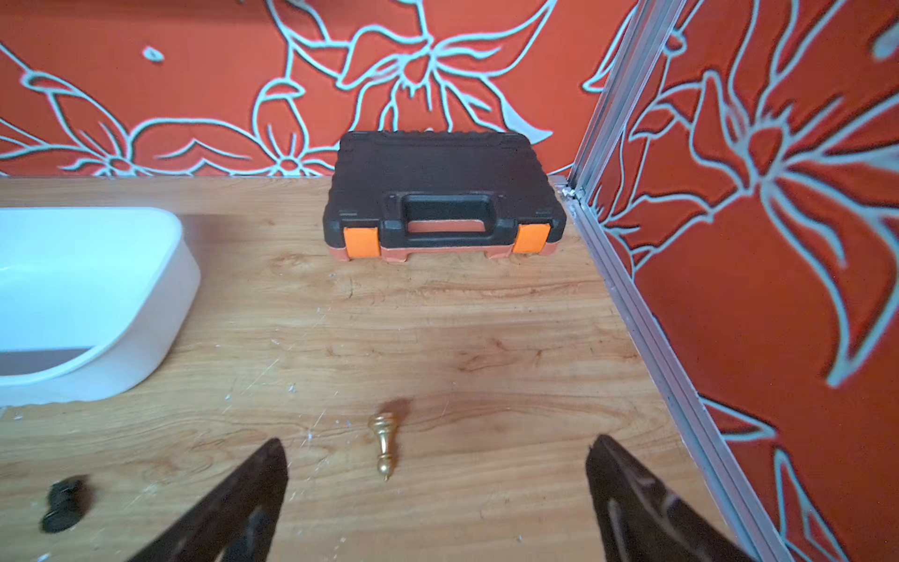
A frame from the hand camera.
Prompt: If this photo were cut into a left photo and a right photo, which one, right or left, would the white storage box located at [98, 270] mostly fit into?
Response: left

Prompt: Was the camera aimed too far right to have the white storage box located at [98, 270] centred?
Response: yes

